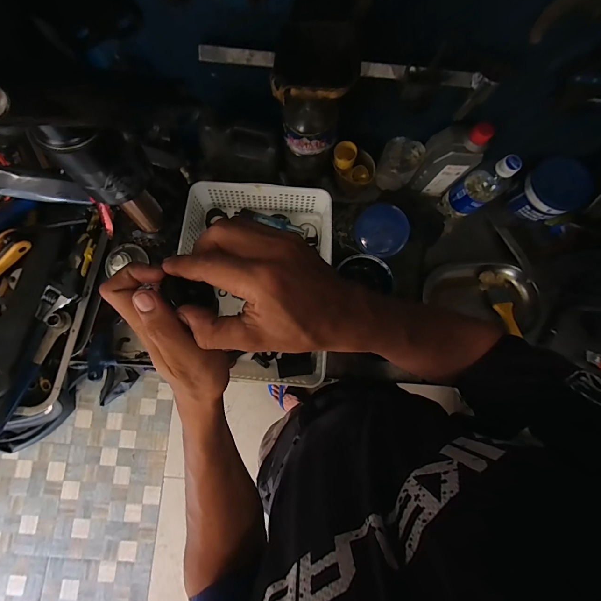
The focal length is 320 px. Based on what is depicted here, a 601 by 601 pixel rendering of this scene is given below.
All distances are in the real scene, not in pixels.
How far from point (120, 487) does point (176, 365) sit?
1.41 m

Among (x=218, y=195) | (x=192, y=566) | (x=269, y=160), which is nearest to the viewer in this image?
(x=192, y=566)

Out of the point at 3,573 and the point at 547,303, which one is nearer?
the point at 547,303

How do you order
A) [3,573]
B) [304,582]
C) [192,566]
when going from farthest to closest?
1. [3,573]
2. [192,566]
3. [304,582]

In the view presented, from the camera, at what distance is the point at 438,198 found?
26.48 inches

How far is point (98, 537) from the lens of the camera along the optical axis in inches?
49.27

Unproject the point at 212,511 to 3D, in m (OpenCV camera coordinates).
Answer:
(-0.086, 0.202, 0.315)

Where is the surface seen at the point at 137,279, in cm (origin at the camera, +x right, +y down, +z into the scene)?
(-12.6, -1.7, 24.0)

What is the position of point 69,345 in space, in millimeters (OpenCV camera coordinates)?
(-364, 69, 486)

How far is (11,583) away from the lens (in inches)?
47.52

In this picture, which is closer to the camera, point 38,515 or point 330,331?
point 330,331

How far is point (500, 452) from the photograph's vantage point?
24.3 cm

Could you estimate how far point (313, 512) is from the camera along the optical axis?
0.984 feet

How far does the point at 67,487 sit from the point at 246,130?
1.57 metres

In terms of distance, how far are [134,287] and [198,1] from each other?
0.34 meters

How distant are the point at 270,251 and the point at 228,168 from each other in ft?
1.31

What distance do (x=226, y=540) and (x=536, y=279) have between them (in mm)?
656

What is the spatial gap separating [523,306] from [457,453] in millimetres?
494

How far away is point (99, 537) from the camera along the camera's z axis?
1251mm

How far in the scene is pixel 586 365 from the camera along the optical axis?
24.41 inches

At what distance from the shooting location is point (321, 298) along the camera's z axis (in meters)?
0.23

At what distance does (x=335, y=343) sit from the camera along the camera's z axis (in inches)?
9.85

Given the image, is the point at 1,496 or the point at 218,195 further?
the point at 1,496
